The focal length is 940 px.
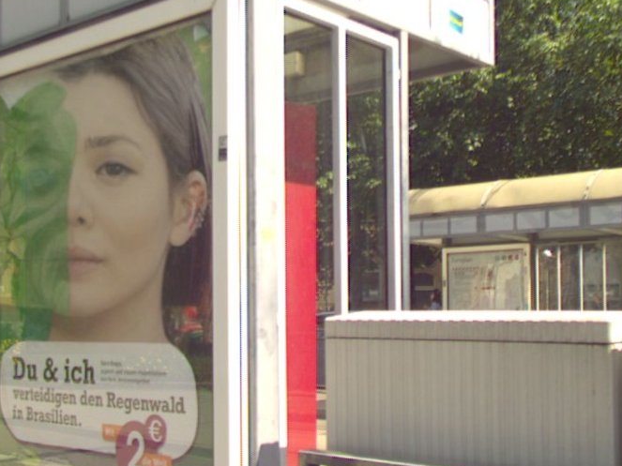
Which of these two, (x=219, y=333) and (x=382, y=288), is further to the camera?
(x=382, y=288)

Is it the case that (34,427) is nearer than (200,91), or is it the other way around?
(200,91)

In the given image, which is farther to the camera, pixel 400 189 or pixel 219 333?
pixel 400 189

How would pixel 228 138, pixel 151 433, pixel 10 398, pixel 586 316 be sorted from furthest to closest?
1. pixel 10 398
2. pixel 151 433
3. pixel 228 138
4. pixel 586 316

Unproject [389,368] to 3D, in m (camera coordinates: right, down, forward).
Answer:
(0.25, 0.42, 3.02)

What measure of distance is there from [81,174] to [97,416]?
1070cm

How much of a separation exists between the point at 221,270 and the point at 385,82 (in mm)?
920

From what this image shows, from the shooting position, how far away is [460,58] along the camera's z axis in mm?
3600

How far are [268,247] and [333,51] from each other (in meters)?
0.67

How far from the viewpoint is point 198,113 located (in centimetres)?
266

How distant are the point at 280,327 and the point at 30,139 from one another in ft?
3.85

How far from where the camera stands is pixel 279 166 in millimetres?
2591

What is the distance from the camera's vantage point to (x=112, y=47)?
2.91 metres

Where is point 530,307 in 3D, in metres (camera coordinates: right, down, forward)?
(0.51, 0.17, 2.21)

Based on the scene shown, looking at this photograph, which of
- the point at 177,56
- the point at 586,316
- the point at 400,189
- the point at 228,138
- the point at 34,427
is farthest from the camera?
the point at 34,427

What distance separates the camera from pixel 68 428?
38.1 ft

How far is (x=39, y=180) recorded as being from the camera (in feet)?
10.0

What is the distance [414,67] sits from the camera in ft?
10.4

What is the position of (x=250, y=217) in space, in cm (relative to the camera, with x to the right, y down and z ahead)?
(-17, -4, 253)

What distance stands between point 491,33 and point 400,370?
1355mm

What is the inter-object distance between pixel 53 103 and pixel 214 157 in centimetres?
76

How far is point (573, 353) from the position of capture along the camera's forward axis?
2.06 m

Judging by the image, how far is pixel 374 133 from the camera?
3.01 metres
